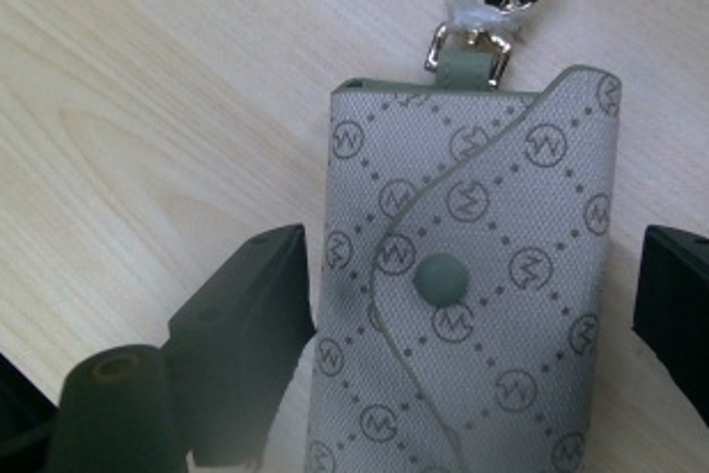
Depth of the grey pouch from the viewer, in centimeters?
10 cm
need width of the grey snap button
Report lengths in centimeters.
1 cm
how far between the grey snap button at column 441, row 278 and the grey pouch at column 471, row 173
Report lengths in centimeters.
2 cm
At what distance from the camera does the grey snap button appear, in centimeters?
10 cm
